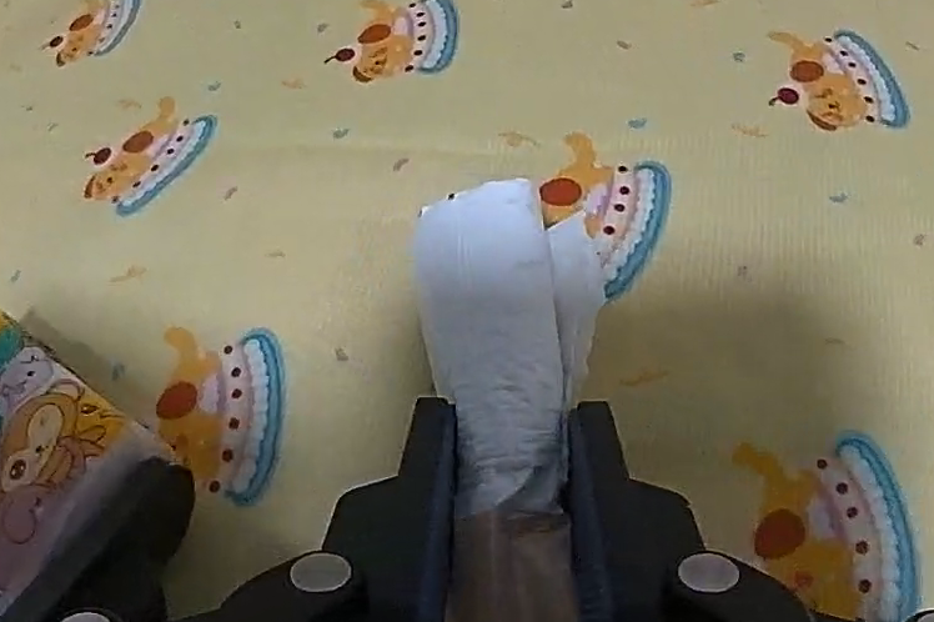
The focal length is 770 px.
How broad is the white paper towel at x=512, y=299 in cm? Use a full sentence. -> A gripper closing on the white paper towel at x=512, y=299 needs an opening of about 2.6 centimetres.
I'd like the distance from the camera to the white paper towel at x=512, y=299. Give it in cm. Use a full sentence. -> The white paper towel at x=512, y=299 appears at a camera distance of 12.3 centimetres.
